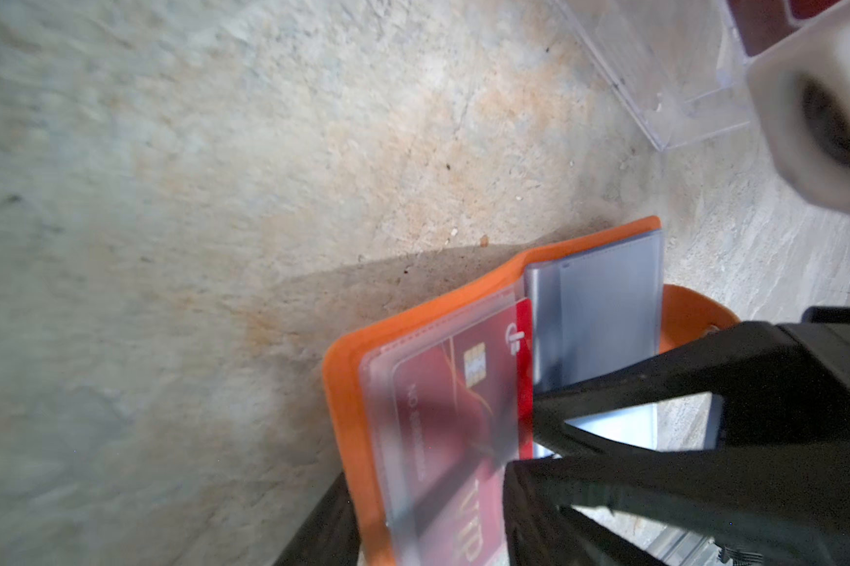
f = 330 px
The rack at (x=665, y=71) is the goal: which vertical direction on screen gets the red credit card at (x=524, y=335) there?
Up.

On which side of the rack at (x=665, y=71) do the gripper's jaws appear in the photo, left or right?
Left.

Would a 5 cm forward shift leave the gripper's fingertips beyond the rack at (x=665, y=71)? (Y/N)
N.

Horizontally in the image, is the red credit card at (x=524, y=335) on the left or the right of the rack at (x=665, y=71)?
Left.

